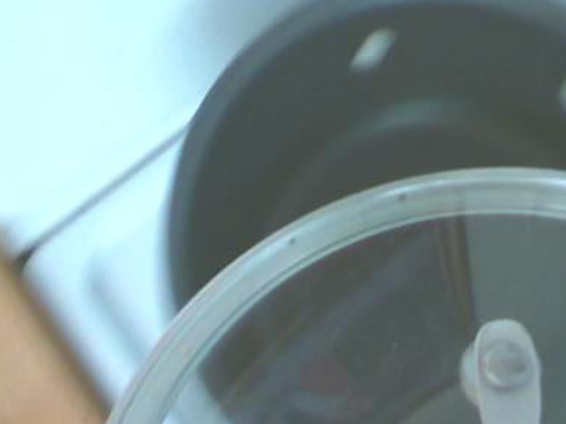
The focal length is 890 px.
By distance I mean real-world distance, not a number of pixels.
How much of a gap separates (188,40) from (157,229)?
0.081m

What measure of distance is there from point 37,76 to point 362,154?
124mm

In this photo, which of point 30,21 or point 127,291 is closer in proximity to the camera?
point 30,21

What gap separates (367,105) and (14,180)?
131 mm

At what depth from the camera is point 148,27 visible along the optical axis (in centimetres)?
32.0

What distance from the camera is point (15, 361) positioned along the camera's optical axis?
1.202 feet

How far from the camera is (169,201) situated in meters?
0.293

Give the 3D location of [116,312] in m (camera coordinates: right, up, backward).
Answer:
(-0.067, -0.040, -0.367)

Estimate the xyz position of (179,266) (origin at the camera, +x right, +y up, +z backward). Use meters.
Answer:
(-0.034, -0.018, -0.298)

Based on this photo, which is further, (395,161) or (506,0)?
(395,161)

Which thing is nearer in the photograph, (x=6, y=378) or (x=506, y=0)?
(x=506, y=0)

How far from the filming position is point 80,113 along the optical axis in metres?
0.329

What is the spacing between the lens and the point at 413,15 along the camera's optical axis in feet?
0.937

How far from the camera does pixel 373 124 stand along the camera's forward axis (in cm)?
34.6

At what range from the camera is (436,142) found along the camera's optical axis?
347 millimetres

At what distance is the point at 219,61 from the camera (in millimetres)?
352

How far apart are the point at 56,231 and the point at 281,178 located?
0.097 m
